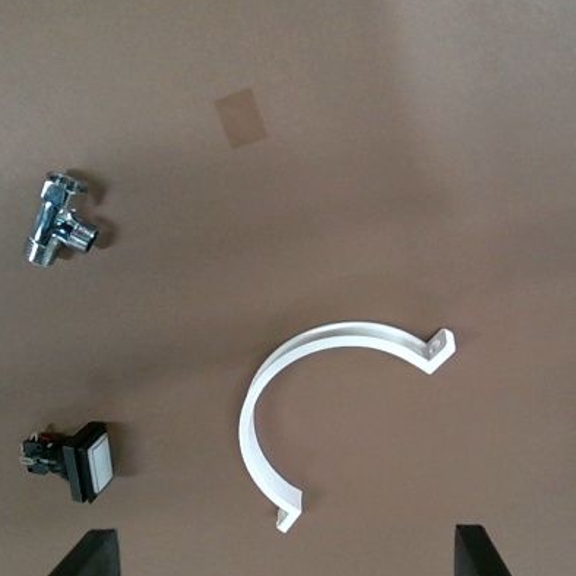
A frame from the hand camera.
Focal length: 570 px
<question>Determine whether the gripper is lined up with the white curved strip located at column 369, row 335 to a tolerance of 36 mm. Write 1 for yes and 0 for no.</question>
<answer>0</answer>
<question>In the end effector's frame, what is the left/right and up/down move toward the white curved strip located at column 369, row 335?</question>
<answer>right by 39 mm, up by 35 mm</answer>
